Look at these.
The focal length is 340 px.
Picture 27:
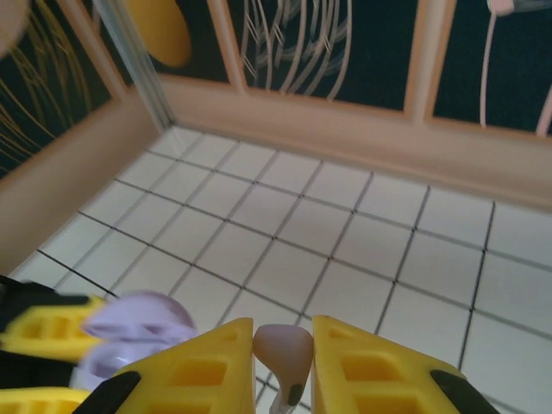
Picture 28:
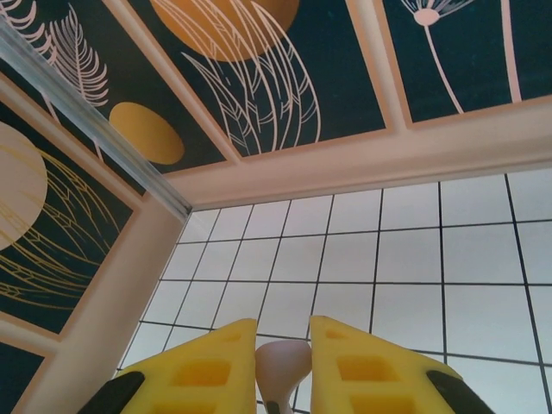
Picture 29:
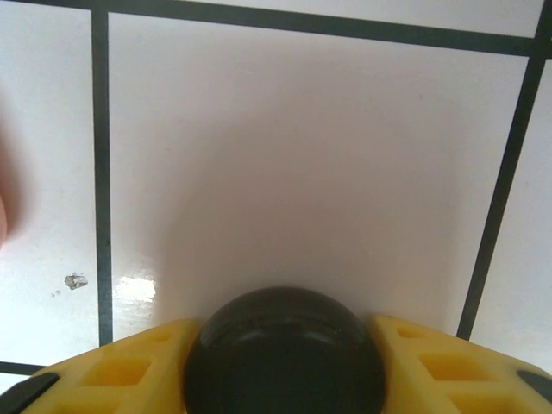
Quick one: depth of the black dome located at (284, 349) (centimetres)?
7.5
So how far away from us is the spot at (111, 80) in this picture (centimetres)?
7.9
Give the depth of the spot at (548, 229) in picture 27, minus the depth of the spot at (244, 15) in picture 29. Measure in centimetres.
42.2
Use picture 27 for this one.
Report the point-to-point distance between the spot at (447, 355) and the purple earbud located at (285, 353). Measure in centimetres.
40.9
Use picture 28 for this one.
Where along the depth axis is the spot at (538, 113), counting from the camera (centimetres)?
49.7
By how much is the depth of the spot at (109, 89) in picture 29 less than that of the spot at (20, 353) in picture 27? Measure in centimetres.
7.0
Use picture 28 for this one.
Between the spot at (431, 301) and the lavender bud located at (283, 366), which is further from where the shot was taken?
spot at (431, 301)
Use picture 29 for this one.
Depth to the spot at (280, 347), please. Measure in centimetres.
7.5
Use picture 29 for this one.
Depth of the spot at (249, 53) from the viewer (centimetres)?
7.7
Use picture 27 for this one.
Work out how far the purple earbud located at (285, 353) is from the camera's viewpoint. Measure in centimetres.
8.6
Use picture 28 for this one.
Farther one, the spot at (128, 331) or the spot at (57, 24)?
spot at (128, 331)
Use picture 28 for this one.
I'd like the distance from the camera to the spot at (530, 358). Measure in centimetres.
39.7
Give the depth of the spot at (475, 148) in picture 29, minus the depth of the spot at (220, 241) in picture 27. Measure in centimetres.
-49.9
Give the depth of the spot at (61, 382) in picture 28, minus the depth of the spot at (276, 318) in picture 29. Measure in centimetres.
58.0
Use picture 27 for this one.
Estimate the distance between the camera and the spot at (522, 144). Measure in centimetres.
48.9
